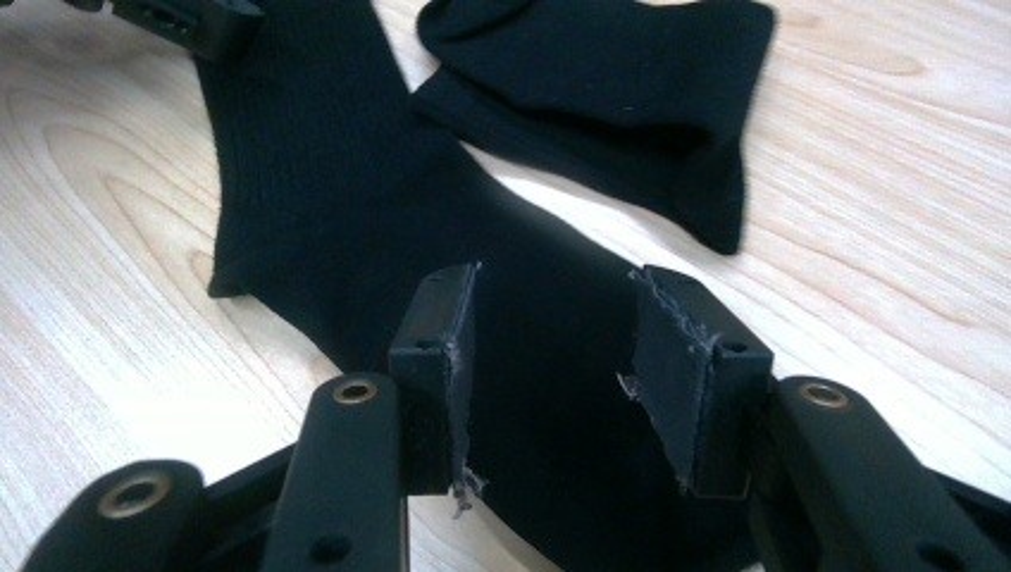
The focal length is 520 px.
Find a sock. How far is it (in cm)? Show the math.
Position in the image: (594, 89)
Opposite edges: (428, 82), (742, 128)
Apparent size = sqrt((742 - 428)**2 + (128 - 82)**2) = 317 px
Real size ~ 11.0 cm
Distance = focal length * real size / apparent size = 520 * 11.0 / 317 = 18.0 cm
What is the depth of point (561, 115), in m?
0.18
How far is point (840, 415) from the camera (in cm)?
6.4
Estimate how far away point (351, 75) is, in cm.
19.6
